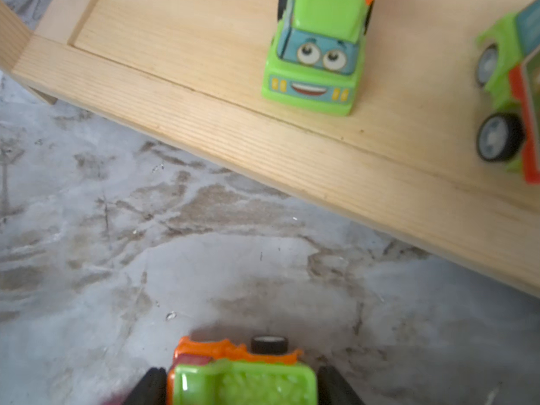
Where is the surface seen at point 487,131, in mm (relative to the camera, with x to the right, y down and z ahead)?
(63, -19, 93)

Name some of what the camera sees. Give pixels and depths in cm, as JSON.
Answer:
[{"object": "floor", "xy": [14, 273], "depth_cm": 11.6}]

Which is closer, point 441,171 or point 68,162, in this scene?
point 441,171

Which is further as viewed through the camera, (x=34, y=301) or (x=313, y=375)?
(x=34, y=301)

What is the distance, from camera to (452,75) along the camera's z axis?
103mm

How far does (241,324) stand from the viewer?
4.19 inches

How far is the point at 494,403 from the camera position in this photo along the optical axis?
97 millimetres

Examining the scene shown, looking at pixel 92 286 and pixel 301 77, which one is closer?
pixel 301 77

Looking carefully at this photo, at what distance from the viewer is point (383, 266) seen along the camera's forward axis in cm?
11.0

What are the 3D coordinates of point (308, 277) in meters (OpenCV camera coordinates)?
(0.014, 0.026, 0.110)

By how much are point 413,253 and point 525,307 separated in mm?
38

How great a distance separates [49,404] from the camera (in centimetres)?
10.2

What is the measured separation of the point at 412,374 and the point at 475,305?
0.102ft

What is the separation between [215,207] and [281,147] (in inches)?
1.50

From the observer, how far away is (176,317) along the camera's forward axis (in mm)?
108

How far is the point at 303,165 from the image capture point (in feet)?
0.317

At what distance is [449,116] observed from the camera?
0.328 ft

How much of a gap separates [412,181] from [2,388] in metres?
0.170
